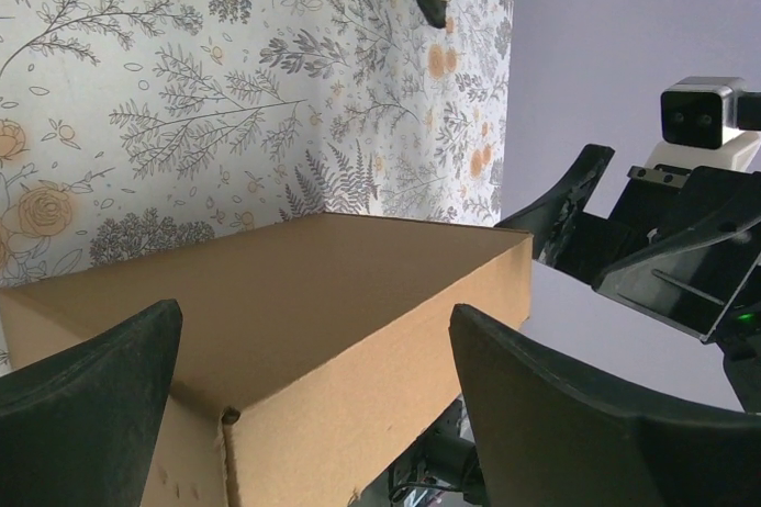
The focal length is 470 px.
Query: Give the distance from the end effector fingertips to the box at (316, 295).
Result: 6.3 centimeters
